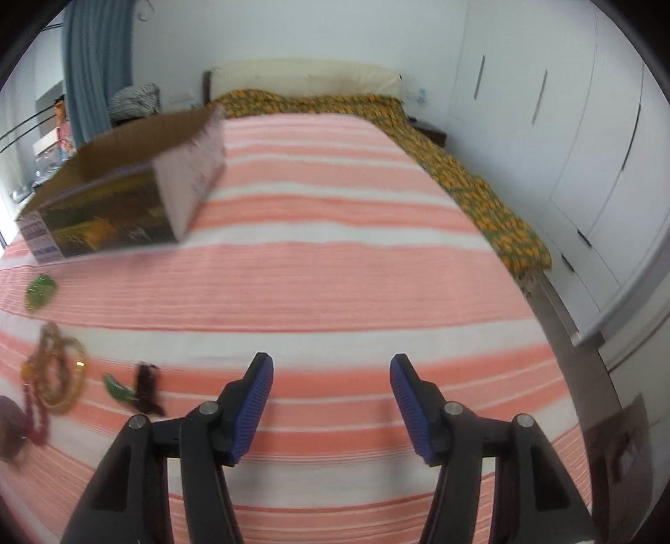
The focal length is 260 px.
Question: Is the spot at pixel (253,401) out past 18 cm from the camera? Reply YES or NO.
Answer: NO.

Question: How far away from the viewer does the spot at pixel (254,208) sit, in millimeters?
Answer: Depth: 247 mm.

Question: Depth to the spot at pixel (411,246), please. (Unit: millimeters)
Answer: Around 224 mm.

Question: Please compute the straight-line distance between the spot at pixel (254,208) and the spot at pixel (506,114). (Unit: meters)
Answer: Somewhere around 2.26 m.

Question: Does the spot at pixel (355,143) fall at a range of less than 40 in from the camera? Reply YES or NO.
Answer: YES.

